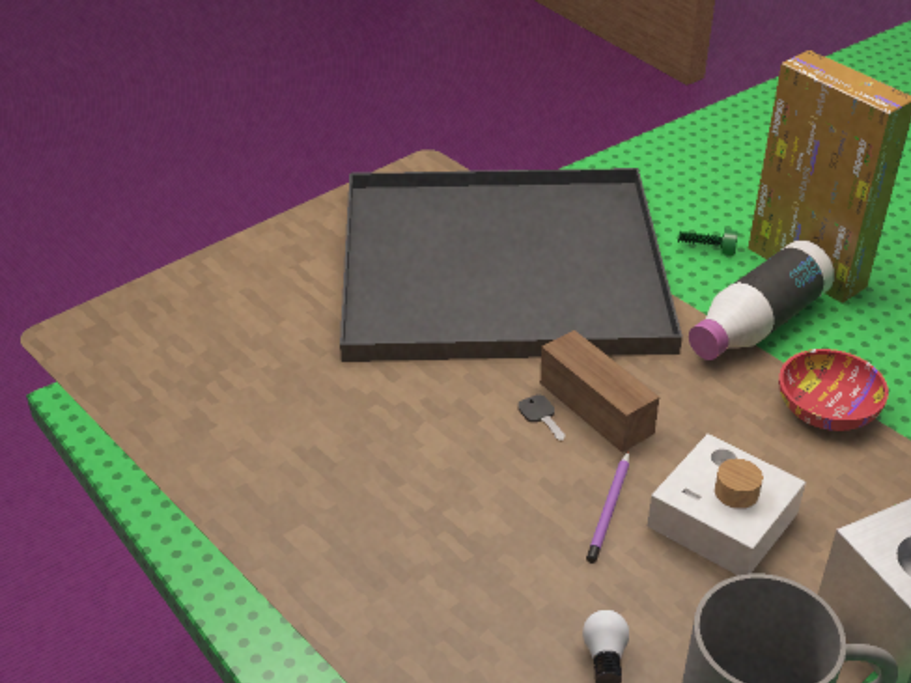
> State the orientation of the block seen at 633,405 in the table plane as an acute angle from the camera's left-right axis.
54°.
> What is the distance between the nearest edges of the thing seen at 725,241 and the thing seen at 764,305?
45 millimeters.
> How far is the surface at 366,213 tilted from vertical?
90°.
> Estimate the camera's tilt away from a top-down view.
50°.
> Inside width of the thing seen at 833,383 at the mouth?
77 millimeters.
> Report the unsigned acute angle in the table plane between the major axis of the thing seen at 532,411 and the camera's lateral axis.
63°.
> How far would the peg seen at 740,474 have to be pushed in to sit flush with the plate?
17 millimeters.
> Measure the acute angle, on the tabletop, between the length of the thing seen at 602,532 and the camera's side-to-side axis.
71°.
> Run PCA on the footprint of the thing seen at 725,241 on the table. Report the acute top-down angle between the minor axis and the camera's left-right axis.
77°.
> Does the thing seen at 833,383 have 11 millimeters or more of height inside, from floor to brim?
Yes.
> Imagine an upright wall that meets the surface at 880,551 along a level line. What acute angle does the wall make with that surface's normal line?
0°.
